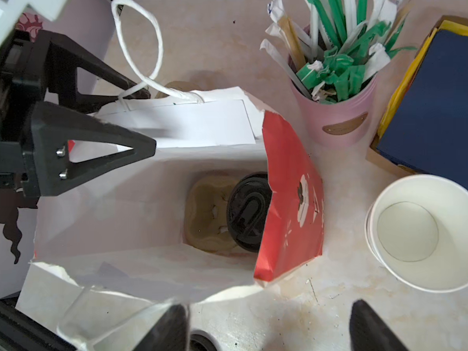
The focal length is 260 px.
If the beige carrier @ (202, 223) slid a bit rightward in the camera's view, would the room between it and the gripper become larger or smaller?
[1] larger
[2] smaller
2
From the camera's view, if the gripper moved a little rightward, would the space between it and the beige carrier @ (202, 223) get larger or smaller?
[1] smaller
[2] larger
2
